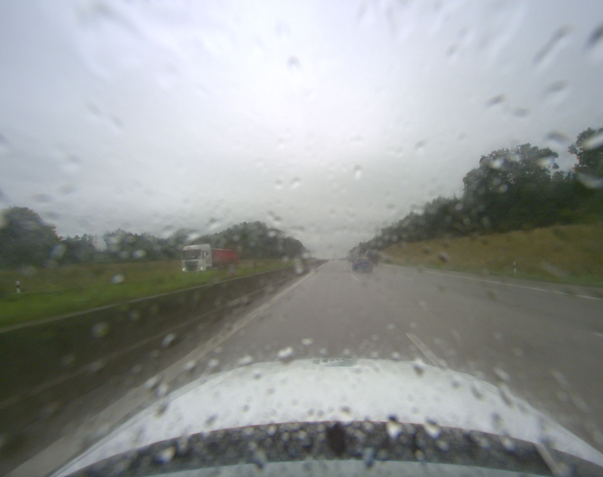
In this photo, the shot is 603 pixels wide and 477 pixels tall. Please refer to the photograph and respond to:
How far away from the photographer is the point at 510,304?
24.8 feet

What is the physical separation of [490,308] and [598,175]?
20.2 metres

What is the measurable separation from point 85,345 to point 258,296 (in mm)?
6798

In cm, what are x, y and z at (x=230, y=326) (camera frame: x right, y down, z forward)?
(-154, 194, 619)

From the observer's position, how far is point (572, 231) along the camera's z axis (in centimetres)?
2166

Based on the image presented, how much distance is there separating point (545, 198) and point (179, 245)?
88114 mm

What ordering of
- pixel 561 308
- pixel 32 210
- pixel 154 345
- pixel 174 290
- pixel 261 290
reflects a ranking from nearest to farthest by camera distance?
pixel 154 345 → pixel 174 290 → pixel 561 308 → pixel 261 290 → pixel 32 210

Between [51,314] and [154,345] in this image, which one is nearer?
[51,314]

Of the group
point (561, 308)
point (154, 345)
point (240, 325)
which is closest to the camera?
point (154, 345)

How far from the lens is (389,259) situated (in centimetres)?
6144

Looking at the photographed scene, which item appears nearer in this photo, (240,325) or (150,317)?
(150,317)

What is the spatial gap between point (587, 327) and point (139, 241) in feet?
235

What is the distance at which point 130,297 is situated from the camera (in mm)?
4622

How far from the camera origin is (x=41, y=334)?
317 centimetres

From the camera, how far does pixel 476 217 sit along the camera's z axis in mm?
63669

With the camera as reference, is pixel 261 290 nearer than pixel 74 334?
No

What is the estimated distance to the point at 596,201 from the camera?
40.9 meters

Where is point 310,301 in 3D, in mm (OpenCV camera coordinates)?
(333, 2136, 9187)

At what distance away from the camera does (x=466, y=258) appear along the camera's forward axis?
106ft

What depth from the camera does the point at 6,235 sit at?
34.9m

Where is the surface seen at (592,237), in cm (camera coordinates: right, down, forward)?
(2212, -12, 1855)

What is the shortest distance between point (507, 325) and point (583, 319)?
2065mm

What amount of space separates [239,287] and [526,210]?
70.7 m
